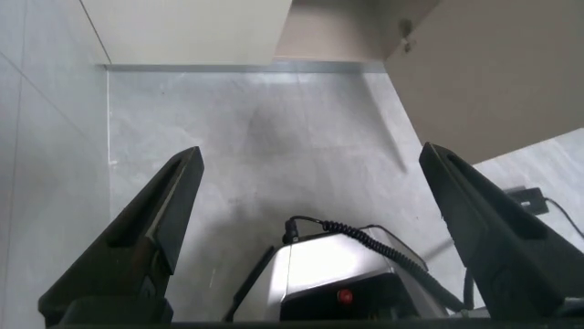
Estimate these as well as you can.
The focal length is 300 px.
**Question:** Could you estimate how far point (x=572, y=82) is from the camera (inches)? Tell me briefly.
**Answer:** In this image, the depth of point (x=572, y=82) is roughly 20.6 in.

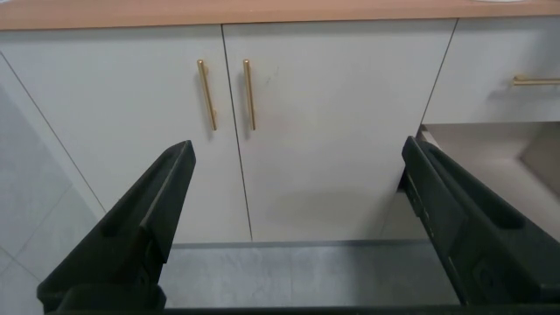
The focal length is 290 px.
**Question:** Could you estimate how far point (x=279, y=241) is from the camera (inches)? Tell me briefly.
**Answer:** In this image, the depth of point (x=279, y=241) is roughly 34.3 in.

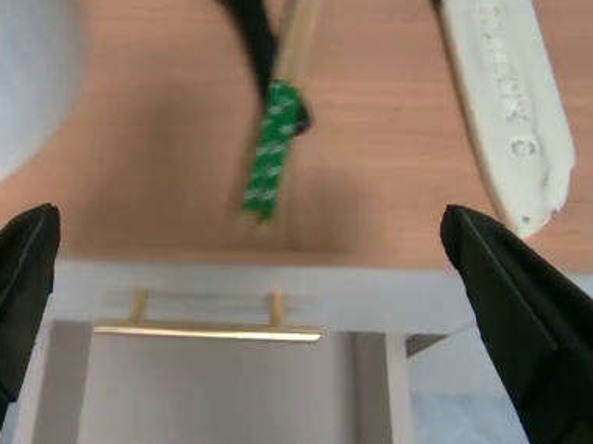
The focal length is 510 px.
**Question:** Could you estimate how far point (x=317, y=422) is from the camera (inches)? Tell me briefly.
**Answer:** In this image, the depth of point (x=317, y=422) is roughly 22.8 in.

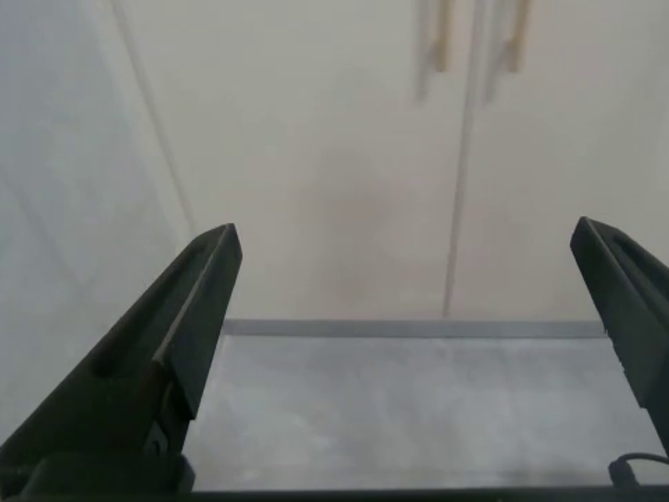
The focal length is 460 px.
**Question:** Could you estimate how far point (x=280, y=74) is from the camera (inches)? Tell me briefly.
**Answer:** In this image, the depth of point (x=280, y=74) is roughly 21.1 in.

